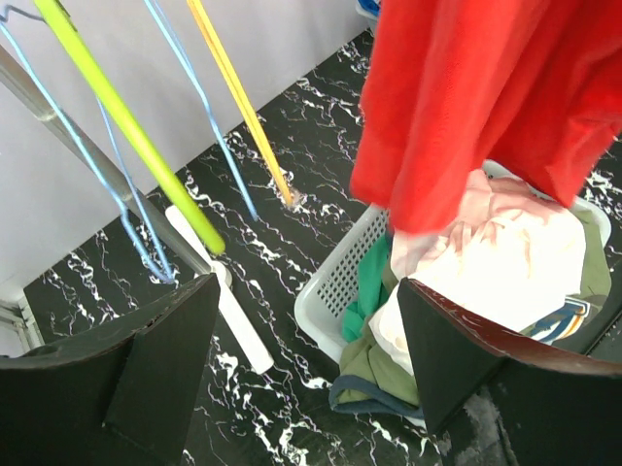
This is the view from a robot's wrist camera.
Seen from the camera, of the spot at [80, 376] and the spot at [73, 309] the further one is the spot at [73, 309].
The spot at [415, 361] has a depth from the camera of 0.12m.
Between the spot at [73, 309] and the spot at [286, 164], the distance is 0.48m.
The depth of the spot at [256, 67] is 0.78m.
The spot at [286, 164] appears at a camera distance of 0.75m.
Comparing the spot at [157, 134] with the spot at [302, 65], the nearer to the camera is the spot at [157, 134].
